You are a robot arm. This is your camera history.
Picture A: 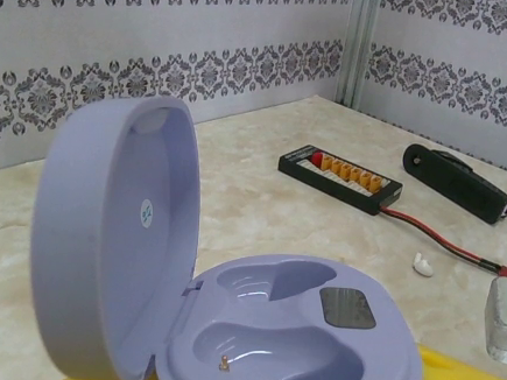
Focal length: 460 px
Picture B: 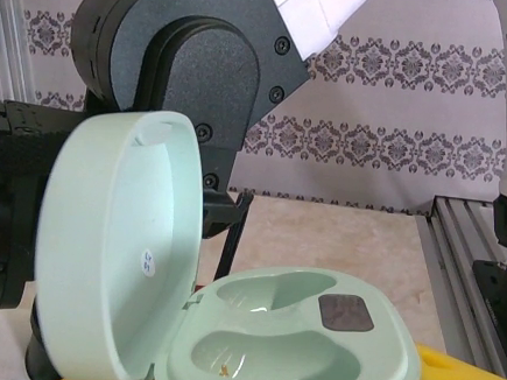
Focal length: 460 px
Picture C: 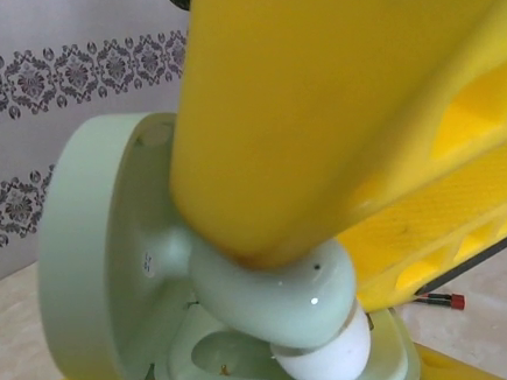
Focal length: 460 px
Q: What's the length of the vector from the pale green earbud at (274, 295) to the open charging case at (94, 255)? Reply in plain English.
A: Just about 2 cm.
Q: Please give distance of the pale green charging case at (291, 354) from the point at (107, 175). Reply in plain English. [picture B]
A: I get 4 cm.
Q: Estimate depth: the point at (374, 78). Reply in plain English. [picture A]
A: I'd estimate 88 cm.
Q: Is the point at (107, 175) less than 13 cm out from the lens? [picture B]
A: yep
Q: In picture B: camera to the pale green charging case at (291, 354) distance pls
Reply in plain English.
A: It's roughly 7 cm from the lens.
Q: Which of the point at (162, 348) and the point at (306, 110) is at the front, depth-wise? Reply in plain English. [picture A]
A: Closer: the point at (162, 348)
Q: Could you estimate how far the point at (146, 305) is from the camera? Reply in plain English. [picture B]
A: The depth is 8 cm.
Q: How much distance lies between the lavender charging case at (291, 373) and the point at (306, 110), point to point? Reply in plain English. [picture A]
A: That's roughly 76 cm.
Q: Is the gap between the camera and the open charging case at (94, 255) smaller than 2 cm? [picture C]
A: nope
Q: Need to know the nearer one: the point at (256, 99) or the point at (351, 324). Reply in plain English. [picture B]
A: The nearer one is the point at (351, 324).
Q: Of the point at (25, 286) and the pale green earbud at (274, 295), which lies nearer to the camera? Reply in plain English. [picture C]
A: The pale green earbud at (274, 295) is nearer the lens.
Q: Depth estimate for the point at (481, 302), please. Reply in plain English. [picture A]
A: That's 40 cm.
